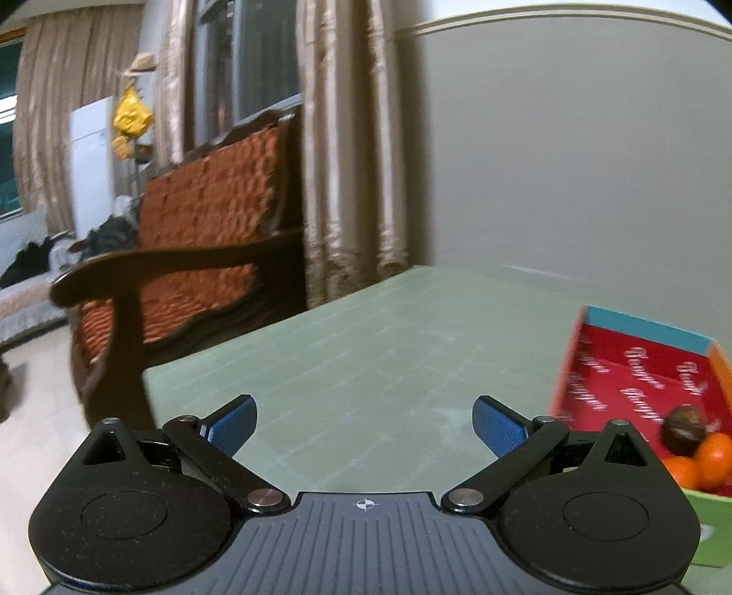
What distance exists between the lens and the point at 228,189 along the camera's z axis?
0.89m

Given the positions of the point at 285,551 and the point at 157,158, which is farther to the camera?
the point at 157,158

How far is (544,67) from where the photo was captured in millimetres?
426

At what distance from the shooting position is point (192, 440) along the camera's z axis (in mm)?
79

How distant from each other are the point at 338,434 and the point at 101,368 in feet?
1.77

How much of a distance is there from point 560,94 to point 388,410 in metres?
0.58

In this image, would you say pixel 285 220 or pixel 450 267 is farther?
pixel 285 220

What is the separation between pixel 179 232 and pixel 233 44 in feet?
3.02

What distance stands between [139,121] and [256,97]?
107.6cm

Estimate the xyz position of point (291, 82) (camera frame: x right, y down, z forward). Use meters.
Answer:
(-0.302, -0.956, 1.144)

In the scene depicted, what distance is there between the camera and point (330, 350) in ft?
1.16

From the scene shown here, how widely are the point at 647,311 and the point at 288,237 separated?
72.6cm

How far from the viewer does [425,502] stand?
6.0 centimetres

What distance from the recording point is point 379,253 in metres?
0.71

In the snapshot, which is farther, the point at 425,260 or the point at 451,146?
the point at 425,260

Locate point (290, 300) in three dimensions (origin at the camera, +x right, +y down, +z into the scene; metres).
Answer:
(-0.180, -0.039, 0.809)

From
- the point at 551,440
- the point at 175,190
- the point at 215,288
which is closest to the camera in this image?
the point at 551,440

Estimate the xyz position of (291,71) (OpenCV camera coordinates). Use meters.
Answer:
(-0.306, -1.011, 1.130)

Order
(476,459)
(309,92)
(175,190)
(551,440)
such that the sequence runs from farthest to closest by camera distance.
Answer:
(175,190)
(309,92)
(476,459)
(551,440)

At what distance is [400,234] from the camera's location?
68.2 centimetres

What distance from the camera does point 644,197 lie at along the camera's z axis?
0.39 metres

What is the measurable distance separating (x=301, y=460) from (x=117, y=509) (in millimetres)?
173

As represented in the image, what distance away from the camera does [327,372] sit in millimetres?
313
